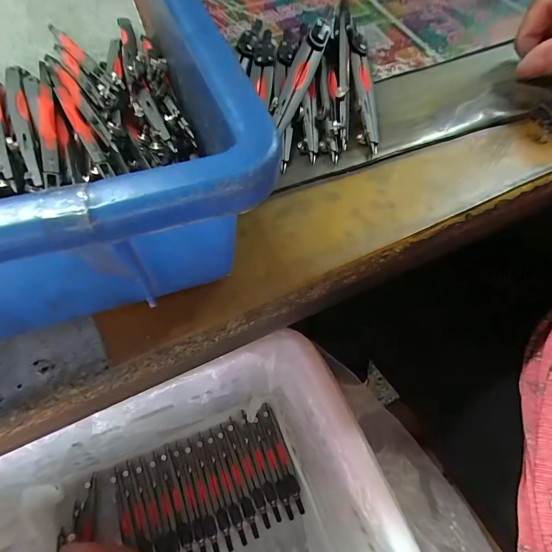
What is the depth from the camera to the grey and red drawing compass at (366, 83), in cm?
21.2
